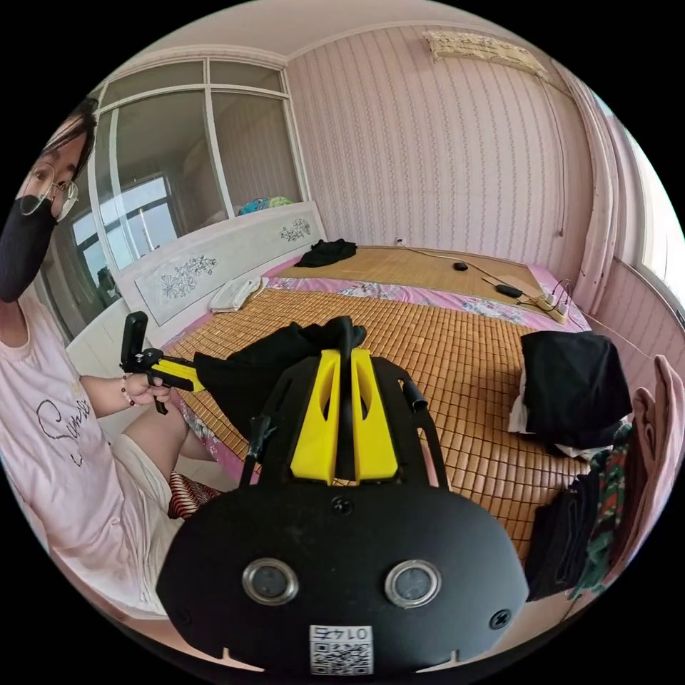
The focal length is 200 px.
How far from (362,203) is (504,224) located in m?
1.302

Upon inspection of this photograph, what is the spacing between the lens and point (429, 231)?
152.3cm

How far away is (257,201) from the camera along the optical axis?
1517 millimetres

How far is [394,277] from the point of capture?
44.51 inches

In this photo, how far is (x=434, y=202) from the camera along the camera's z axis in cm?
132.8

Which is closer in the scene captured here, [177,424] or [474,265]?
[177,424]

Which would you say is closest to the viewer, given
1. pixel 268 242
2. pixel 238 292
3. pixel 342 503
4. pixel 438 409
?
pixel 342 503

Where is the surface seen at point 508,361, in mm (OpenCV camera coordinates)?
(539, 35, 528)

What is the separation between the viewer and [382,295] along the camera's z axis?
974mm

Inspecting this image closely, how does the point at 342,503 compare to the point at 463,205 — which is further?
the point at 463,205

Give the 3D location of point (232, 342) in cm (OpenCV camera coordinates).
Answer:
(-51.3, -4.0, 83.5)

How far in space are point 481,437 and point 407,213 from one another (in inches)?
72.71

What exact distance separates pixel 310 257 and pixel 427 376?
1.476 meters

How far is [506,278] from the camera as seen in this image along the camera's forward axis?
1.003 meters

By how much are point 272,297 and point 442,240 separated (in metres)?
1.525

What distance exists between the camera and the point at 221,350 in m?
0.797

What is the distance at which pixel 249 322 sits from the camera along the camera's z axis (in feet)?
3.136

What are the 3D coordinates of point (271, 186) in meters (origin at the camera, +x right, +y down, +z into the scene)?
(-0.815, -1.825, 1.695)

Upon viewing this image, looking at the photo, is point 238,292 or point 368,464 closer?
point 368,464

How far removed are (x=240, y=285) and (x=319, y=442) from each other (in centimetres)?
133.8

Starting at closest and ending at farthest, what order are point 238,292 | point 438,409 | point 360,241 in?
1. point 438,409
2. point 238,292
3. point 360,241

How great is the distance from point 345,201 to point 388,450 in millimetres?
2199

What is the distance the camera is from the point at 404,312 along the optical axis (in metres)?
0.824
